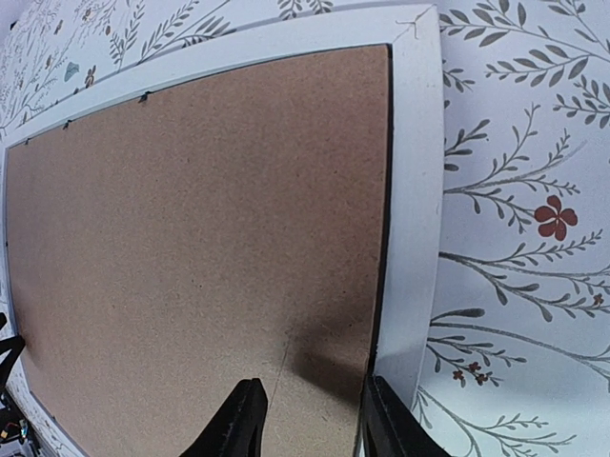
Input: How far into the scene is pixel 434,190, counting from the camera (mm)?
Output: 92 millimetres
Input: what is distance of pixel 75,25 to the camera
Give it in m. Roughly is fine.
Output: 0.20 metres
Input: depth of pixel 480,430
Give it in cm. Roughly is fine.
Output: 9 centimetres
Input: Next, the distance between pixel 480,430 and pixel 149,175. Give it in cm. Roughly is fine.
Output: 18 centimetres
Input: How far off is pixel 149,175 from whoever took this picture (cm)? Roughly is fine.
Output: 14 centimetres
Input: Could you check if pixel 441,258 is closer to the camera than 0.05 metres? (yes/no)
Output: no
